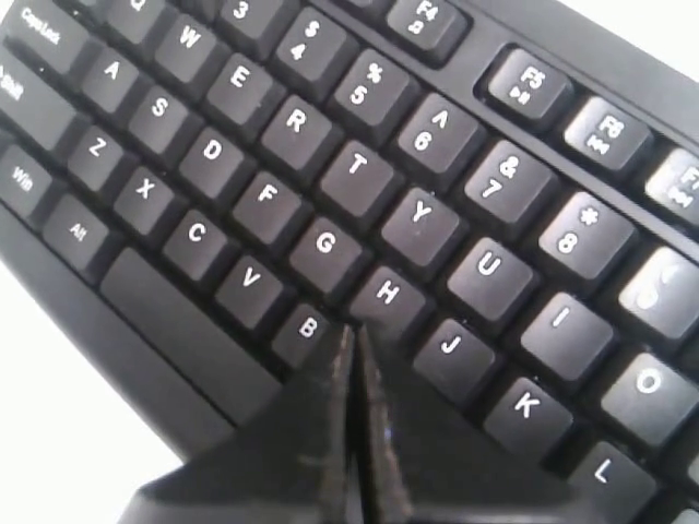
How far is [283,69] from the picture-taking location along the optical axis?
135 millimetres

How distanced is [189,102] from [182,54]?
0.041ft

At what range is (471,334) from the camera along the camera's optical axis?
119 millimetres

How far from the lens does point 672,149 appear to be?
111 millimetres

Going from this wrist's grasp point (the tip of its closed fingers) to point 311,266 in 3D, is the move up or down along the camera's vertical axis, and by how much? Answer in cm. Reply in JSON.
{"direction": "up", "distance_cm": 2.7}

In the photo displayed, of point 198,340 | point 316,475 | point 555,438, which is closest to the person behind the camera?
point 316,475

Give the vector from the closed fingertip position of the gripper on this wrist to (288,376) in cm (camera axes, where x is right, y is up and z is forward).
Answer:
(-1.6, 0.0, 1.2)

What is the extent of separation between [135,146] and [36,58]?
0.044 metres

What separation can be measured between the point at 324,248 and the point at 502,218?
4.2 cm

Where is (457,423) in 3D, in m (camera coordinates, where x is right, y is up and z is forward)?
(0.015, -0.026, 0.077)

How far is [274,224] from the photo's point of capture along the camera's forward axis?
13.3 cm

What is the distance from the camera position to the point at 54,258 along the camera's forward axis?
15.6cm

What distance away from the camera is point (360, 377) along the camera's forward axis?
0.332ft

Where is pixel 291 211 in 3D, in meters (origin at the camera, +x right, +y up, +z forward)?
(-0.014, 0.007, 0.132)

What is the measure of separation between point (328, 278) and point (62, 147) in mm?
86

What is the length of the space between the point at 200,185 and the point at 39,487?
112 mm

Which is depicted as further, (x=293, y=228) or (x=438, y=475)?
(x=293, y=228)

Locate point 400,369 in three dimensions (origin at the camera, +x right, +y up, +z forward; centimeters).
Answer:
(0.9, -2.3, 9.4)

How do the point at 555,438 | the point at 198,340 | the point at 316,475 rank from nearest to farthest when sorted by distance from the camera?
1. the point at 316,475
2. the point at 555,438
3. the point at 198,340

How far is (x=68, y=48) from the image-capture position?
153 millimetres

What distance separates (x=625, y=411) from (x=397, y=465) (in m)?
0.070

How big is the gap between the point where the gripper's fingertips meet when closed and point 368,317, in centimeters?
1.7

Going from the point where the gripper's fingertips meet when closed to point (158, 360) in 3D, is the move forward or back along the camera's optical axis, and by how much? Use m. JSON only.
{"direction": "forward", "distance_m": 0.026}

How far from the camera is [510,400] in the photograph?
0.382 feet

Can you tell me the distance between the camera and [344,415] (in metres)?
0.080
